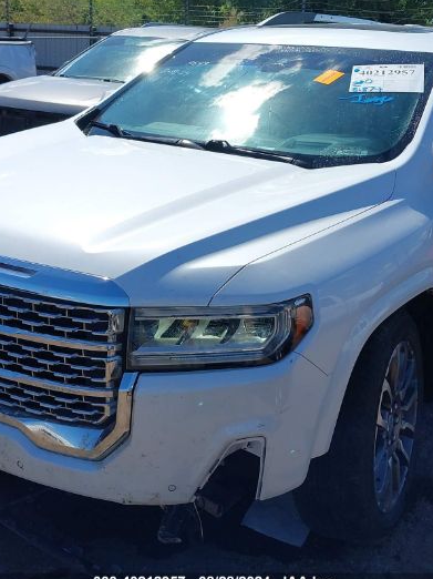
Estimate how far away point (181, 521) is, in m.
2.496
